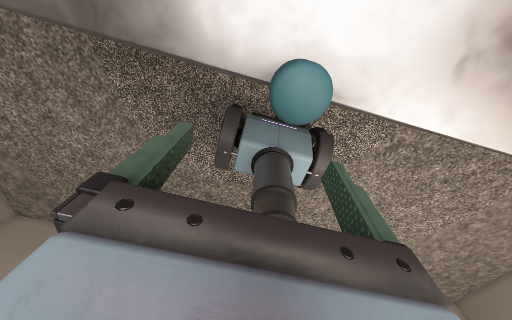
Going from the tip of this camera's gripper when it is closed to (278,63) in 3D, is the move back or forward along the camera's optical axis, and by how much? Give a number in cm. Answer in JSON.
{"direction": "forward", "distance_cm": 12.5}

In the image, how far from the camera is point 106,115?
1.184m

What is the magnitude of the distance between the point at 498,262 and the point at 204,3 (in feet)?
9.782

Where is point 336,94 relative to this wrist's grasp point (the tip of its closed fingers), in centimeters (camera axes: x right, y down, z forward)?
(12.1, -9.7, 14.3)

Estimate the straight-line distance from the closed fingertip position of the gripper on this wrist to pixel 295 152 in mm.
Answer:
725

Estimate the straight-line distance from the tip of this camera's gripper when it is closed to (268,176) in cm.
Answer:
53.1

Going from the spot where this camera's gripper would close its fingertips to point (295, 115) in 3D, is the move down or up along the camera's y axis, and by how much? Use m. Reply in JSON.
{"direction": "up", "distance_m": 0.056}

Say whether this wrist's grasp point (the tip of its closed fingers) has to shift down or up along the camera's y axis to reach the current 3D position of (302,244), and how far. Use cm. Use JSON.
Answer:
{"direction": "down", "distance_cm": 3.2}

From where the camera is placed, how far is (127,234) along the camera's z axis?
0.049 m

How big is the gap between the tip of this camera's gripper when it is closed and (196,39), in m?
0.219

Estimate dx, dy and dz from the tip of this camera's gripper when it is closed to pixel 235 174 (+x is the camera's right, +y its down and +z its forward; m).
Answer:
(-0.153, 0.111, 1.219)

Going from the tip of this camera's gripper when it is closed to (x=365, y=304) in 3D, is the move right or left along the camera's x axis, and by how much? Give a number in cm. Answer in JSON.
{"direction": "right", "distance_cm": 2.4}

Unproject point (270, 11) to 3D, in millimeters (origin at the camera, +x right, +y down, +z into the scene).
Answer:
(19, -194, 246)

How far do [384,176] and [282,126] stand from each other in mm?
894

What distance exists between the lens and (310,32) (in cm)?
25.6

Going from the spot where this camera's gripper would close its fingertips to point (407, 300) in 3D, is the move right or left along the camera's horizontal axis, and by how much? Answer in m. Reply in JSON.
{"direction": "right", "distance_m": 0.038}

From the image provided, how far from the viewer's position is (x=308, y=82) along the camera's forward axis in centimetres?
23.9

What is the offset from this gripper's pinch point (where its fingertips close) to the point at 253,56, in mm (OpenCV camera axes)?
(-8, -145, 121)

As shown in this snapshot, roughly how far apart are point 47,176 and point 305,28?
82.71 inches

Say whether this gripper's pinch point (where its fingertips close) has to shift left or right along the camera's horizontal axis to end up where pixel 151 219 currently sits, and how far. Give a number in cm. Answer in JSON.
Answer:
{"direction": "left", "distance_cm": 3.4}
